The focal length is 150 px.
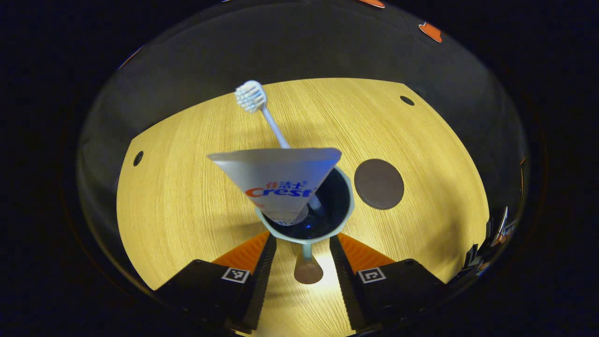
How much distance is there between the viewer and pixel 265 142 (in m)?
0.276

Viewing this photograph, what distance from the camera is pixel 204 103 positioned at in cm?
36.1

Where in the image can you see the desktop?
[186, 201]

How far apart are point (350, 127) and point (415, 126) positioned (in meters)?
0.218

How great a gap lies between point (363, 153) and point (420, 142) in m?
0.190

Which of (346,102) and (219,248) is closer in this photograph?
(219,248)

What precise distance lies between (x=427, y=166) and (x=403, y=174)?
0.094 meters

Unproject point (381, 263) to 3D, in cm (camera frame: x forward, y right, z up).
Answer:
(7.2, 5.7, -7.2)

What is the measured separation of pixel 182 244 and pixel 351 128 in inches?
16.84

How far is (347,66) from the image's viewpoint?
1.145 feet

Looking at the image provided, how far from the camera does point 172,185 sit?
0.768ft

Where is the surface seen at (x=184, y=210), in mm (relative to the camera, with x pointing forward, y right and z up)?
(211, -214, -83)

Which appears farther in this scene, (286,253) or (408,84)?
(408,84)

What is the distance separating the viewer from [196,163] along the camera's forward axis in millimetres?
258

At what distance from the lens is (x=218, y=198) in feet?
0.736

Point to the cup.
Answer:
[344,206]

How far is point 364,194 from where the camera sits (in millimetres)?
224

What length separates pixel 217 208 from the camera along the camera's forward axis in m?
0.216

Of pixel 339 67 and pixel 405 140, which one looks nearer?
pixel 405 140

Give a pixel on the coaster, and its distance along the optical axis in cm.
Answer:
(379,184), 23.1 cm
